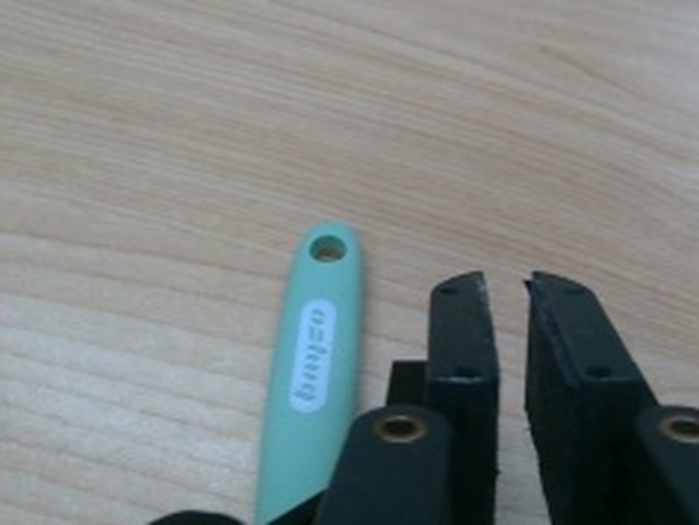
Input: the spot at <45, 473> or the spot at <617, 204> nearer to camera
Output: spot at <45, 473>
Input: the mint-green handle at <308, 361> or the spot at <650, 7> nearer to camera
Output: mint-green handle at <308, 361>
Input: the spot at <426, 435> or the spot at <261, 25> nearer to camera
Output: spot at <426, 435>
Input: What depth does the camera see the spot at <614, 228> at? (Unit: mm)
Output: 153
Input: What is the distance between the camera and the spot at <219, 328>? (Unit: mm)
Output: 143
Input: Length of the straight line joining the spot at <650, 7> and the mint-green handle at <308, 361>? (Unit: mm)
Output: 165
